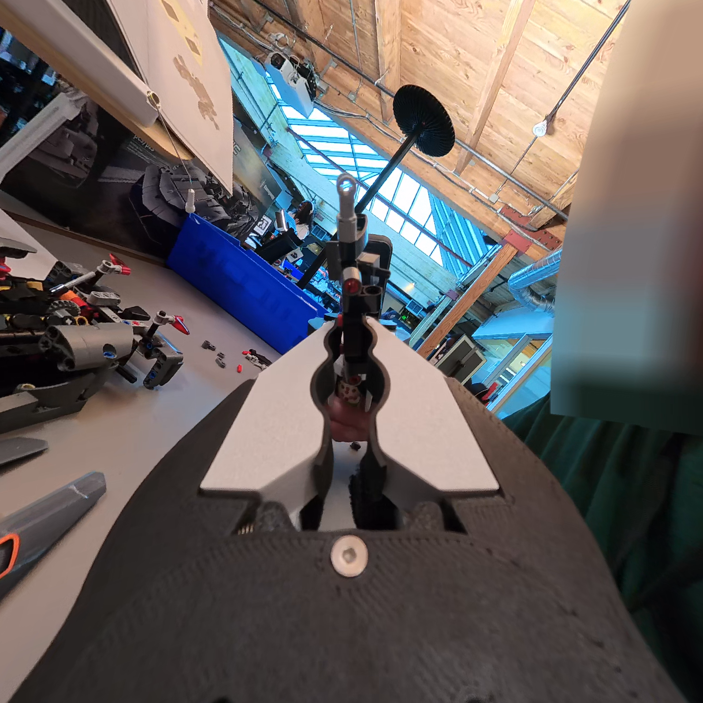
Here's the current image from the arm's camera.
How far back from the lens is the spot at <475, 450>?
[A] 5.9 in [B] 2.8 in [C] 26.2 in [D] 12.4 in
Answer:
[B]
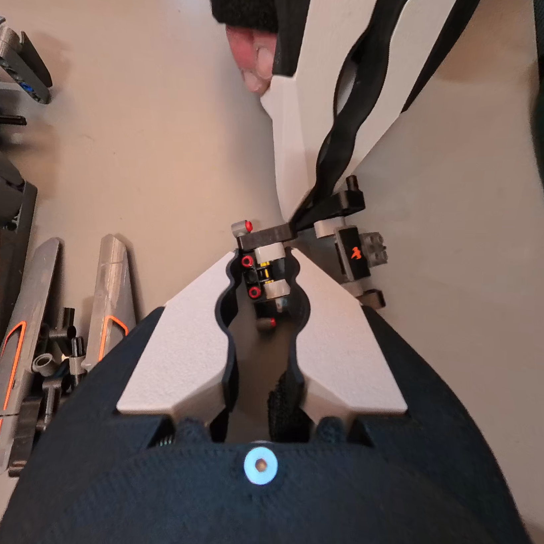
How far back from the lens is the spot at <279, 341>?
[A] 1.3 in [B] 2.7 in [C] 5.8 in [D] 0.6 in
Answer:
[C]
